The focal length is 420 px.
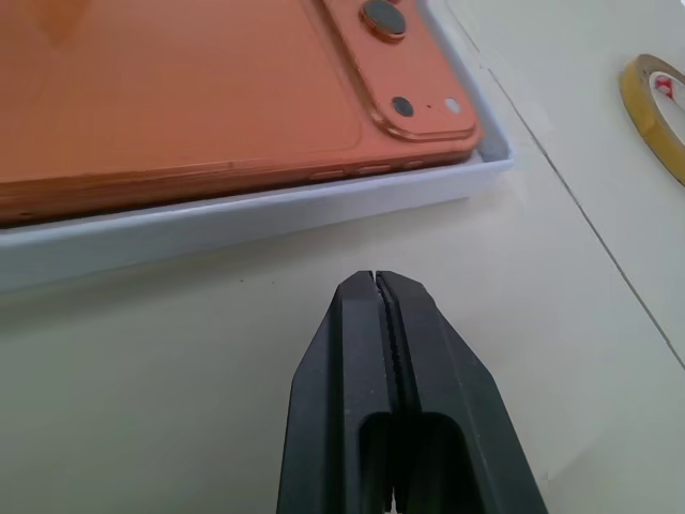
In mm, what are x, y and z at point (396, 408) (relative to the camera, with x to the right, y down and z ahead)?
(9, 22, 61)

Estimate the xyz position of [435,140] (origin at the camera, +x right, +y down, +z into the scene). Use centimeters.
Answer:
(3.1, -3.6, 13.3)

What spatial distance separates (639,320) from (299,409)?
0.175m

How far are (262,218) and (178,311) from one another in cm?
3.0

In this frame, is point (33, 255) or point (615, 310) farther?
point (615, 310)

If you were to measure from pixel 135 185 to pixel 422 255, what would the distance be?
87mm

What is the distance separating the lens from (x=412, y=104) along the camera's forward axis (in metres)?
0.132

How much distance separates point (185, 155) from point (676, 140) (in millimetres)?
285

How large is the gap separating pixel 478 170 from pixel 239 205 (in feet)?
0.282

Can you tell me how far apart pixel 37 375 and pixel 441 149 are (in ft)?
0.392

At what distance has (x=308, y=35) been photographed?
130mm

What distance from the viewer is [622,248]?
0.194 meters

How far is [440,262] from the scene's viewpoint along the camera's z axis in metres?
0.140

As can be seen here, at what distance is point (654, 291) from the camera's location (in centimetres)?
19.0

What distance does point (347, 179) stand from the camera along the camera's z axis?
12.0 cm

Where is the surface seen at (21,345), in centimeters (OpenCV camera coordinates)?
(-6.3, 1.8, 8.3)

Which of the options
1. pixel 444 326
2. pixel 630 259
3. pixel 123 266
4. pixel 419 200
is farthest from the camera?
pixel 630 259

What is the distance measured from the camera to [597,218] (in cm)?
19.6

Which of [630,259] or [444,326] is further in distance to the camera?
[630,259]

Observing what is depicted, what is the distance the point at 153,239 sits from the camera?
0.095 metres

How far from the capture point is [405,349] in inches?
2.67

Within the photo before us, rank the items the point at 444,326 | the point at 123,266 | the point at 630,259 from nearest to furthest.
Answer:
1. the point at 444,326
2. the point at 123,266
3. the point at 630,259

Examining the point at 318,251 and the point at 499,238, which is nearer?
the point at 318,251
